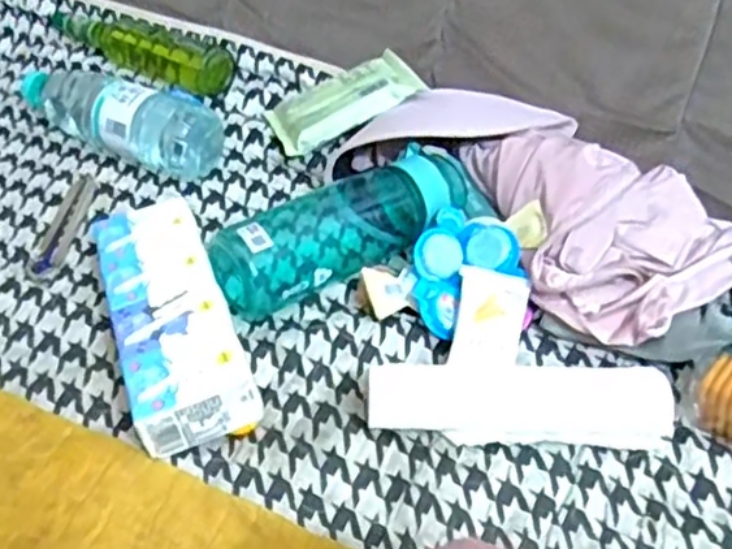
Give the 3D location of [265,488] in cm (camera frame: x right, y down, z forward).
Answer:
(-6.0, 12.8, 48.1)

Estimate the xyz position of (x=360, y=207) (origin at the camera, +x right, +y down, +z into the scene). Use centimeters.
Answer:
(-0.4, -5.4, 65.9)

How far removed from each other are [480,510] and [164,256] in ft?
0.898

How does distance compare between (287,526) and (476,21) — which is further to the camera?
(476,21)

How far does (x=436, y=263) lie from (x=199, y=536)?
0.861 feet

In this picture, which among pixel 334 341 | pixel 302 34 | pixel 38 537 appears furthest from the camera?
pixel 302 34

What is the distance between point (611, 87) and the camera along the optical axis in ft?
2.360

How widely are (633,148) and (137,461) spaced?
0.481 meters

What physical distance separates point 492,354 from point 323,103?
0.935 ft

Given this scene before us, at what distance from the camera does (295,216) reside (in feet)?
2.157

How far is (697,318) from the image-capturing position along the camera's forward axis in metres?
0.571

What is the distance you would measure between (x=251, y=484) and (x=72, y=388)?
13.8 cm

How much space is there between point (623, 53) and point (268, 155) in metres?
0.324

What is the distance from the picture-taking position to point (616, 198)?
615mm

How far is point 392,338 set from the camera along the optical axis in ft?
1.920

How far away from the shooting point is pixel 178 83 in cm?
80.7

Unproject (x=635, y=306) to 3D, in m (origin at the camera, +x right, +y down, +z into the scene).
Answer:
(0.188, 0.022, 0.572)

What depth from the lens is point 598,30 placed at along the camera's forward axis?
2.358 ft

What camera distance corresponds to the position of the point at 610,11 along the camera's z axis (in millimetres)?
713

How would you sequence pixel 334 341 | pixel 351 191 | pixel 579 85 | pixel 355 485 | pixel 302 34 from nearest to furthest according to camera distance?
pixel 355 485, pixel 334 341, pixel 351 191, pixel 579 85, pixel 302 34

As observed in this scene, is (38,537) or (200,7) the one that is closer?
(38,537)

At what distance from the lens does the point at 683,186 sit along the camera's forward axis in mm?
637
